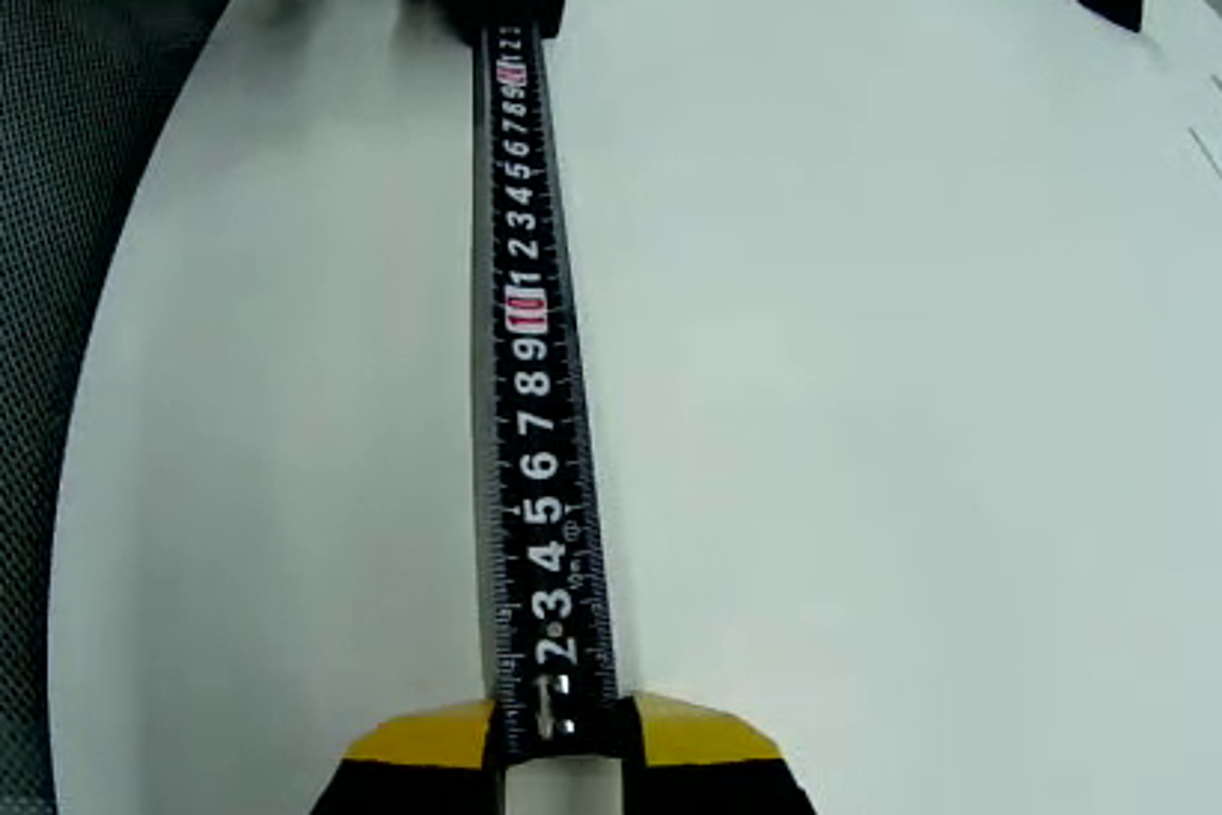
The distance between the lens and the black tape measure is 5.0 inches.
Side to side, the width of the black tape measure is about 0.9 inches.
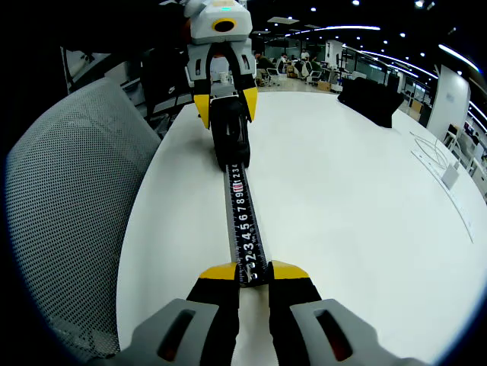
The distance between the lens and the black tape measure is 5.8 inches.
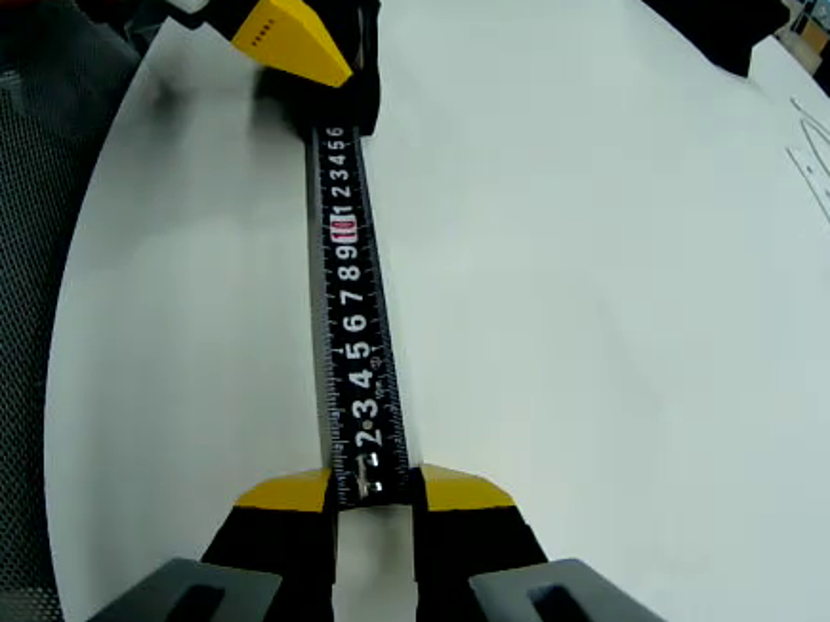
The distance between the lens and the black tape measure is 4.9 inches.
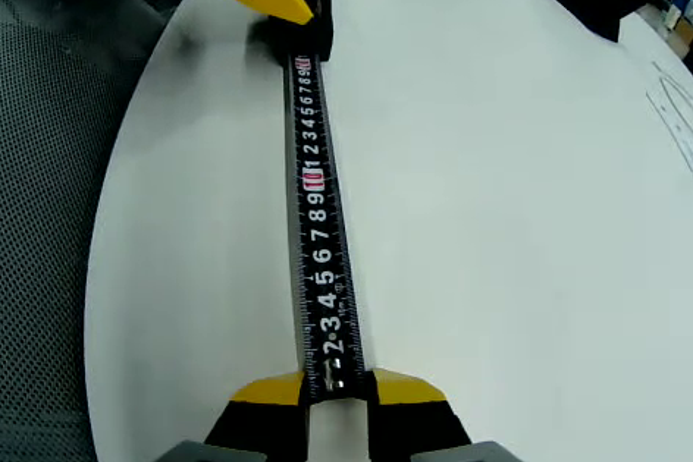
The distance between the lens and the black tape measure is 4.8 inches.
